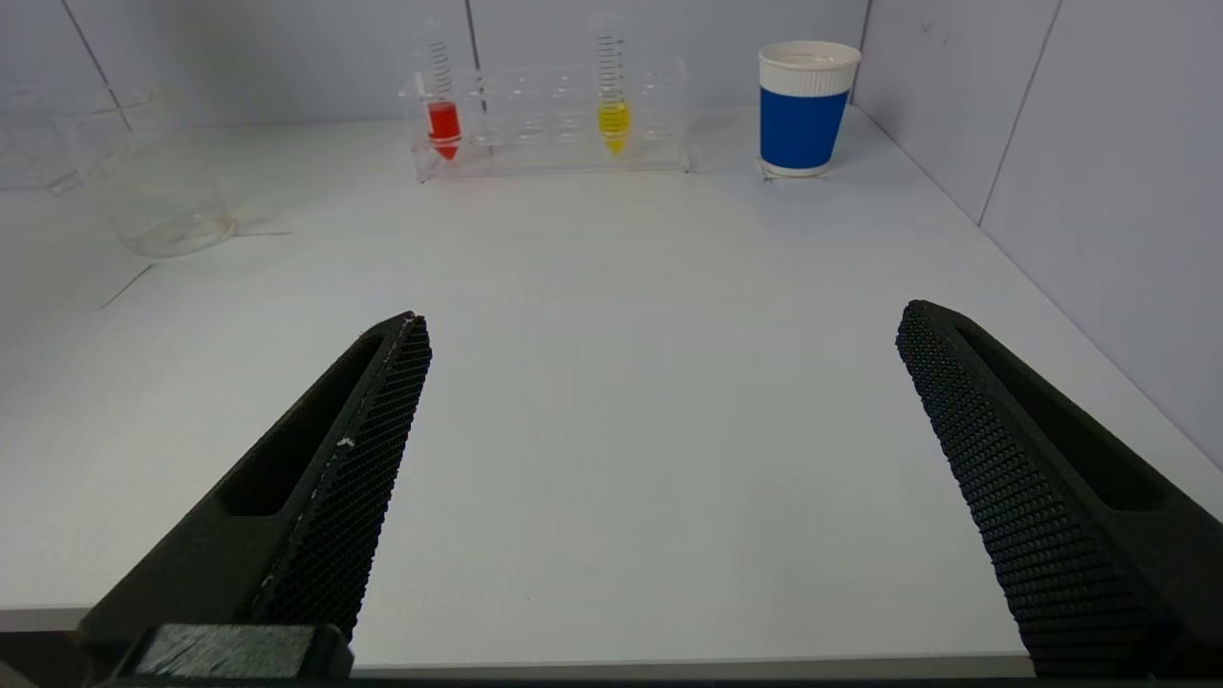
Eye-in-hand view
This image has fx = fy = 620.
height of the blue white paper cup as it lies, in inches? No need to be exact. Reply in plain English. I'd say 4 inches.
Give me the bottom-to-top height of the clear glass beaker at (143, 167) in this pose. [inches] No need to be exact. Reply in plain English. Its top is 4 inches up.
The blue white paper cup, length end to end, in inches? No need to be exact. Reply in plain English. About 4 inches.
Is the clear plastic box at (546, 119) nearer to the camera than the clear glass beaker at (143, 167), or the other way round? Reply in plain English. Closer: the clear glass beaker
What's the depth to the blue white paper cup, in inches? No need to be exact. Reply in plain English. I'd say 18 inches.
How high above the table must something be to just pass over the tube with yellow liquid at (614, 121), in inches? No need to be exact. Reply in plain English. It reaches 4 inches.
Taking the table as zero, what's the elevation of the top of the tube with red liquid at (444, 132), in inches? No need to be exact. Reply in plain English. It reaches 4 inches.
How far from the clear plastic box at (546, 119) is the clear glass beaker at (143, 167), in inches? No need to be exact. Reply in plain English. 13 inches or so.
